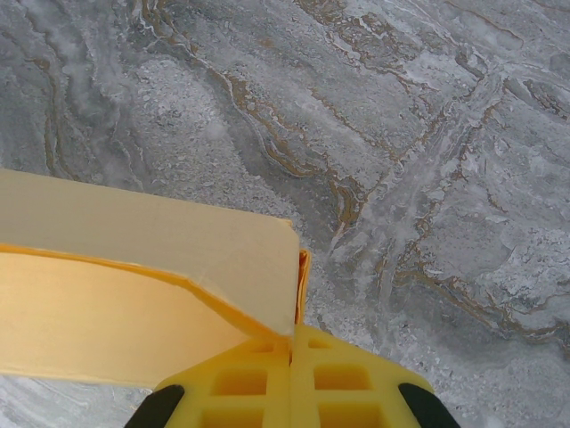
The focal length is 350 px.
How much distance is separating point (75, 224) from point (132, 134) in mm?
143

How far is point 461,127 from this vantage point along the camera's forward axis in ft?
0.787

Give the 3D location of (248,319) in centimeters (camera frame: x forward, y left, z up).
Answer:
(7.7, 0.8, -2.3)

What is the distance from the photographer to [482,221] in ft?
0.737

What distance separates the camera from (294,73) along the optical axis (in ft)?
0.764

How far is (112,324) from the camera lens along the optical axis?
0.082 meters

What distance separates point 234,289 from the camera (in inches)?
3.14

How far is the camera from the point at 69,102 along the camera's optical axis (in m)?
0.208

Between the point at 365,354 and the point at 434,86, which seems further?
the point at 434,86

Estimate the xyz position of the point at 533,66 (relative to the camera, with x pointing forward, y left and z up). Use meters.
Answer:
(0.261, -0.188, 0.112)

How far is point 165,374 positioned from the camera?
0.278ft

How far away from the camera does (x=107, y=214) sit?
0.087 m

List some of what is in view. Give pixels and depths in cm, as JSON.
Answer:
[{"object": "card", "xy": [134, 268], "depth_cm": 7.7}]

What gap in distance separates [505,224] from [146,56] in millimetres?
258

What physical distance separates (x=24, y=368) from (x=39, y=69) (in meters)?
0.199

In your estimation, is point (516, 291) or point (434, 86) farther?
point (434, 86)

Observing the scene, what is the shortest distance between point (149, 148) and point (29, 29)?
0.110 meters

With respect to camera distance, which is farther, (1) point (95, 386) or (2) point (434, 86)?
(2) point (434, 86)
